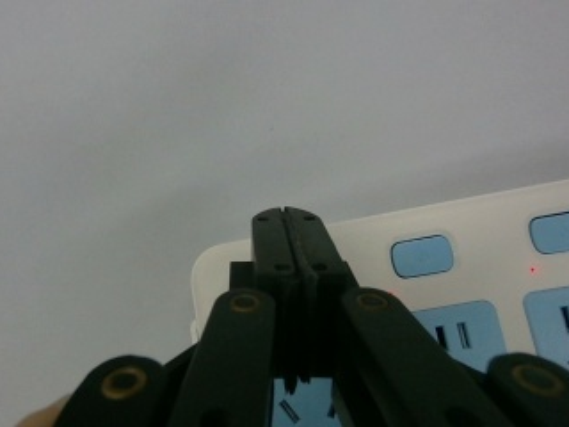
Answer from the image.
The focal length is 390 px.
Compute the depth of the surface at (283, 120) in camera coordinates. About 16.4 centimetres.
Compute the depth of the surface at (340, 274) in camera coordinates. About 7.8 centimetres.
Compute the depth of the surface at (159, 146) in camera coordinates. About 16.4 centimetres.
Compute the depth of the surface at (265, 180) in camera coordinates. About 16.0 centimetres.
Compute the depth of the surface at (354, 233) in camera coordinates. About 12.5 centimetres.
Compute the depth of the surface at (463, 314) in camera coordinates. About 12.0 centimetres.
